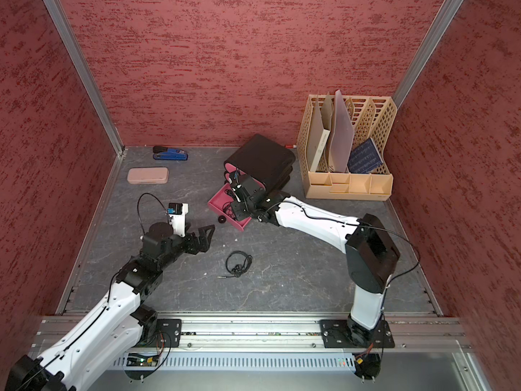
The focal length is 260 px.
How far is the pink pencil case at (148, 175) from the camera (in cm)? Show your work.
Physical span ≈ 17.3 cm
Endpoints: (127, 175), (168, 175)
Span in pixels = 168 − 127 = 41 px
Depth = focal length × physical span / span in pixels = 260 × 17.3 / 41 = 109.7 cm
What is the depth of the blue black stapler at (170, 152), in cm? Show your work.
Physical span ≈ 15.2 cm
Endpoints: (153, 152), (187, 152)
Span in pixels = 187 − 153 = 34 px
Depth = focal length × physical span / span in pixels = 260 × 15.2 / 34 = 116.2 cm
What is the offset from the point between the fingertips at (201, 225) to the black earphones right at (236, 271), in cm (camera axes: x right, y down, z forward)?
11.0, 16.3, 5.6
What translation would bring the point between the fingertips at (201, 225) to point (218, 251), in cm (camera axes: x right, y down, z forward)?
4.8, 11.2, 10.4
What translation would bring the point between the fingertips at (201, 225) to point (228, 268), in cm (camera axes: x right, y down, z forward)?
8.1, 15.6, 6.9
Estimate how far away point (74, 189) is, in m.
0.93
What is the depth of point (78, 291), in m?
0.84
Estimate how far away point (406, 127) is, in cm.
102.3
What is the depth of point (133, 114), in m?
1.12
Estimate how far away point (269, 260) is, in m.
0.90
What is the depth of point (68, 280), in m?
0.90
